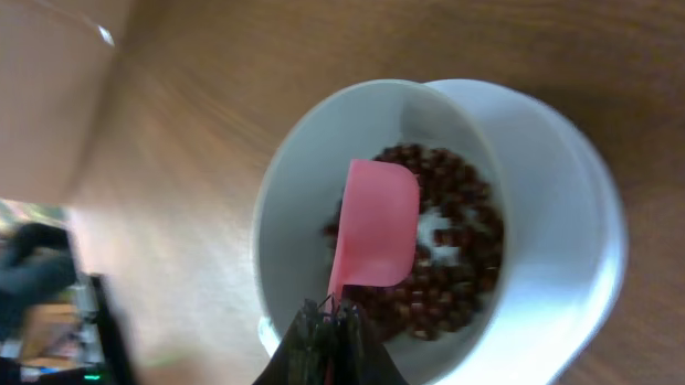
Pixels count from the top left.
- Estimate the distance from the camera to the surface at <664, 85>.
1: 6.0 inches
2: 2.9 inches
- 1
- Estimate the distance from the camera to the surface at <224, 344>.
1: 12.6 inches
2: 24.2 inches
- 1
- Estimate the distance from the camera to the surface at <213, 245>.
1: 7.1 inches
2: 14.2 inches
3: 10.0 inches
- 2
